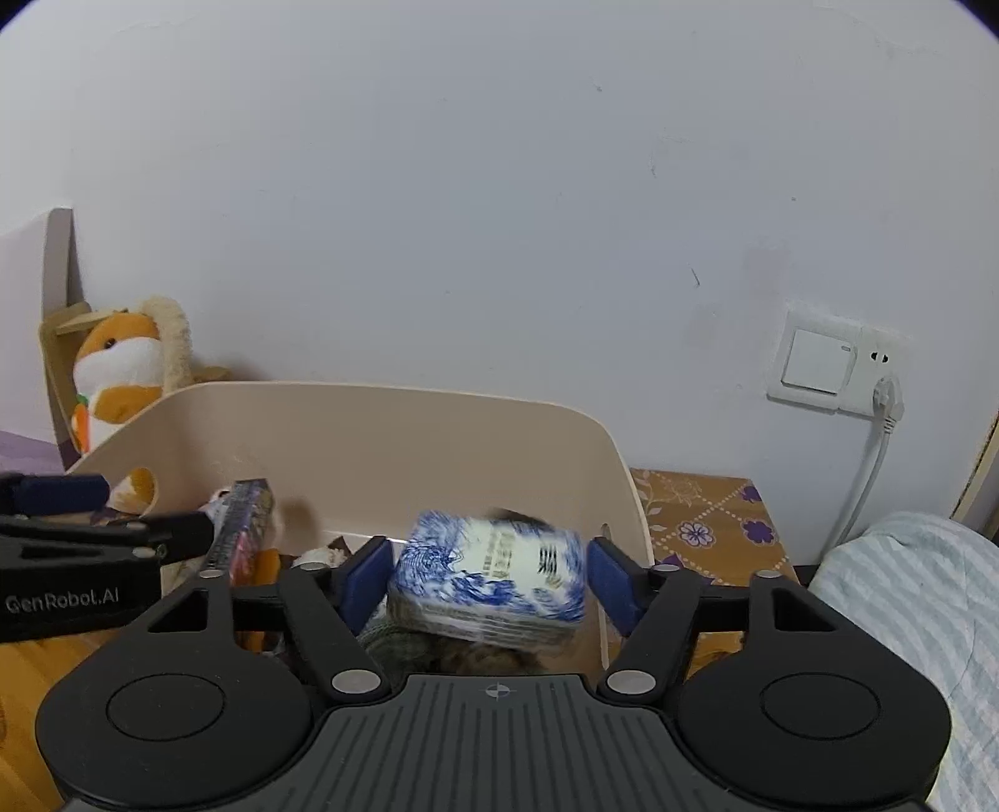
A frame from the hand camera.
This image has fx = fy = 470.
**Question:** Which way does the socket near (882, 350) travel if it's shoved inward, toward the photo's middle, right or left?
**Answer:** left

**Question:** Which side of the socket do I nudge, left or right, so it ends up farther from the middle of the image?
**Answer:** left

